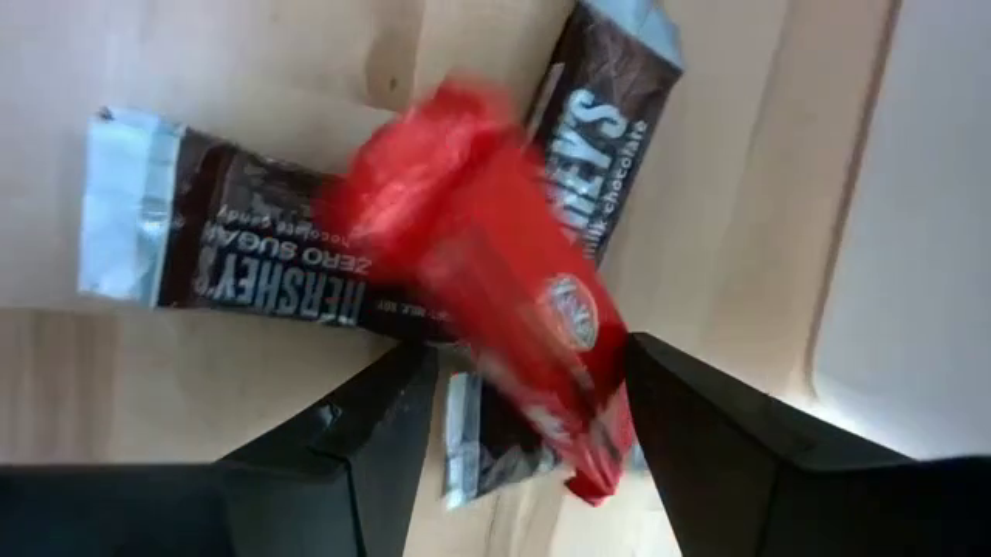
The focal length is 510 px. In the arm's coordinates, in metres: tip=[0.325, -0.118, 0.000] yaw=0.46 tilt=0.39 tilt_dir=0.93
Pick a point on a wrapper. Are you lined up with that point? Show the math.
Wrapper: pixel (581, 418)
Where the gripper would land: (540, 360)
Gap right in the image ≈ 0.001 m
Gap up in the image ≈ -0.006 m
Image right, in the arm's axes = (cos(yaw), sin(yaw)) = (cos(0.46), sin(0.46)) = (0.896, 0.444)
Image up, in the arm's axes = (-sin(yaw), cos(yaw)) = (-0.444, 0.896)
Move = gap right × image right + gap up × image up = 0.001 × (0.896, 0.444) + (-0.006) × (-0.444, 0.896) = (0.004, -0.005) m
Goal = tip + move = (0.325, -0.118) + (0.004, -0.005) = (0.329, -0.123) m
Distance to move = √(0.004² + (-0.005)²) = 0.006 m
Lined up (within 0.02 m)? 0.006 < 0.02, so yes
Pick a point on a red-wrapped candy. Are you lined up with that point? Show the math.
Red-wrapped candy: pixel (496, 265)
Where the gripper would land: (540, 360)
Gap right in the image ≈ -0.017 m
Gap up in the image ≈ 0.024 m
Image right, in the arm's axes = (cos(yaw), sin(yaw)) = (cos(0.46), sin(0.46)) = (0.896, 0.444)
Image up, in the arm's axes = (-sin(yaw), cos(yaw)) = (-0.444, 0.896)
Move = gap right × image right + gap up × image up = -0.017 × (0.896, 0.444) + 0.024 × (-0.444, 0.896) = (-0.026, 0.014) m
Goal = tip + move = (0.325, -0.118) + (-0.026, 0.014) = (0.299, -0.104) m
Distance to move = √((-0.026)² + 0.014²) = 0.030 m
Lined up (within 0.02 m)? 0.030 ≥ 0.02, so no
